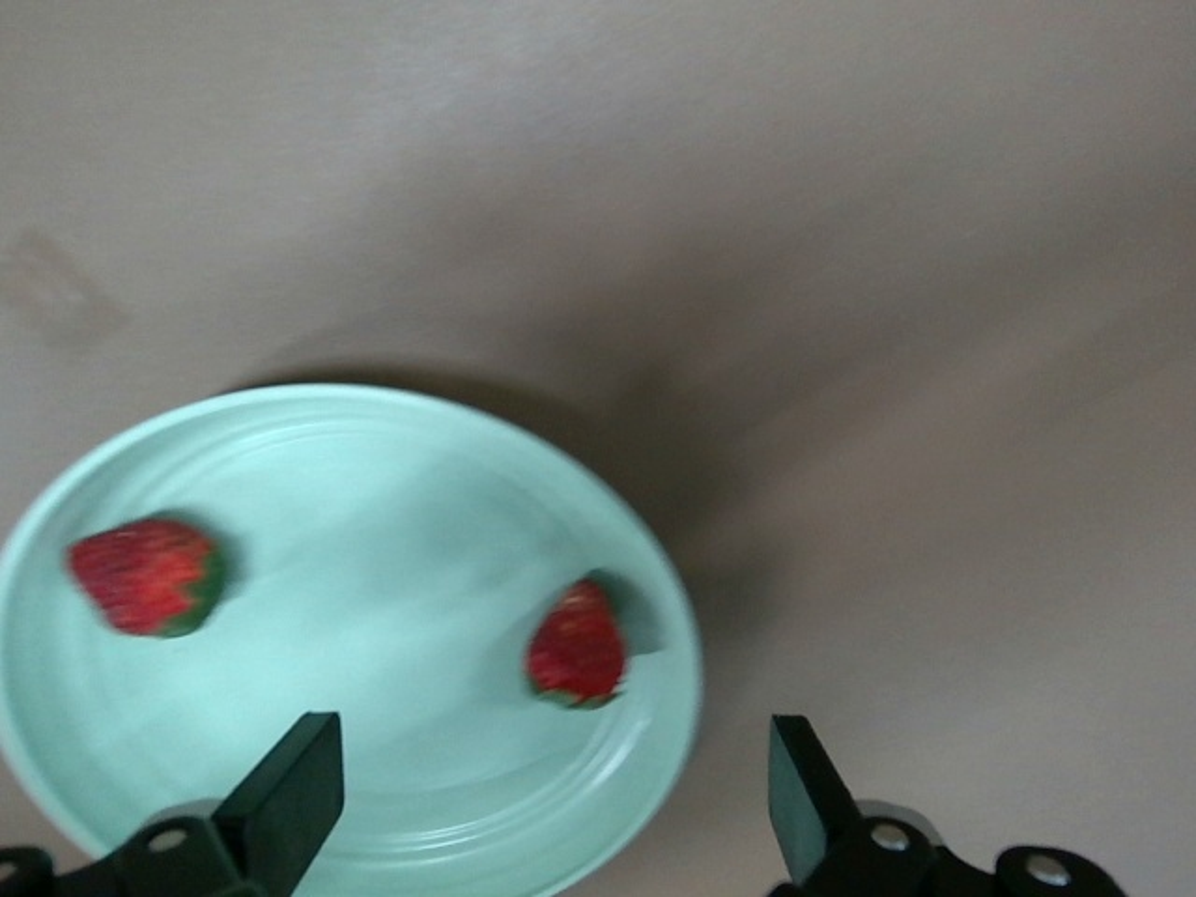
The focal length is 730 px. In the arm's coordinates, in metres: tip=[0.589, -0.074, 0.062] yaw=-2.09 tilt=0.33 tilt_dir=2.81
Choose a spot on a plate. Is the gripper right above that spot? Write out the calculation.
Plate: pixel (376, 507)
Going straight down, the gripper lands at: (555, 576)
Error right in the image ~ -0.051 m
Error up in the image ~ 0.026 m
Image right, in the arm's axes = (cos(yaw), sin(yaw)) = (cos(-2.09), sin(-2.09)) = (-0.496, -0.868)
Image up, in the arm's axes = (-sin(yaw), cos(yaw)) = (0.868, -0.496)
Move = error right * image right + error up * image up = -0.051 * (-0.496, -0.868) + 0.026 * (0.868, -0.496) = (0.048, 0.031) m
New position = tip + move = (0.589, -0.074) + (0.048, 0.031) = (0.637, -0.043) m
Distance to move = sqrt(0.048**2 + 0.031**2) = 0.057 m
Lined up (within 0.02 m)? 0.057 >= 0.02, so no
